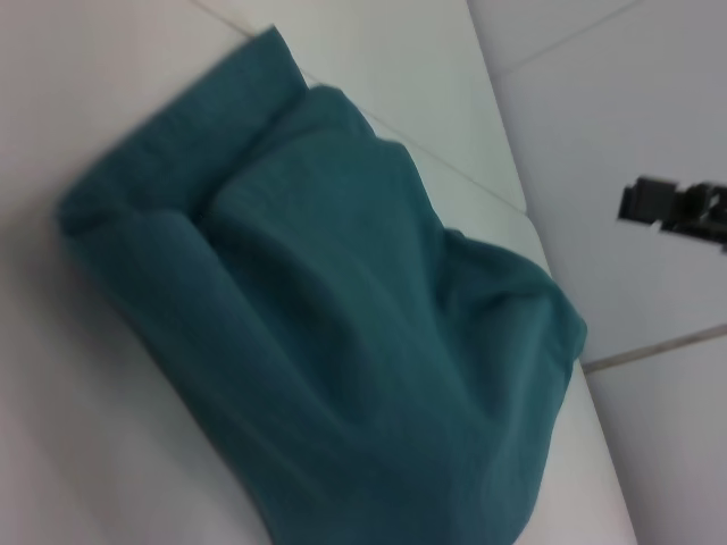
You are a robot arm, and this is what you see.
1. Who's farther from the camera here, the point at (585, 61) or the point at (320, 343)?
The point at (585, 61).
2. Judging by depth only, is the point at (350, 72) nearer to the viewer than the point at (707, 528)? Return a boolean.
True
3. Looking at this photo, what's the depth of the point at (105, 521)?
Roughly 21.8 centimetres.
